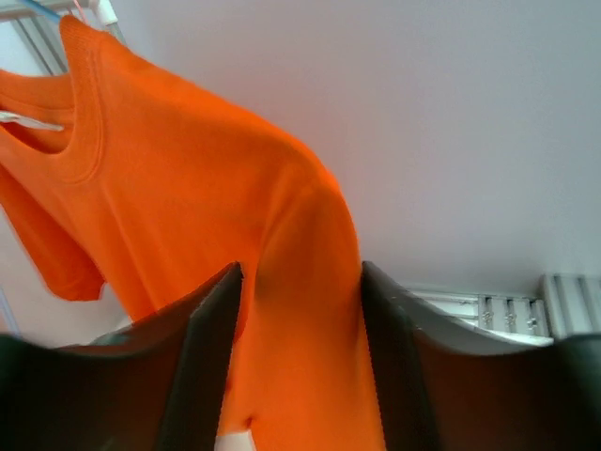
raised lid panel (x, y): Can't see any raised lid panel.
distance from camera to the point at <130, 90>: 16.2 cm.
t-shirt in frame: Yes.
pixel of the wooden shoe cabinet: No wooden shoe cabinet in view.
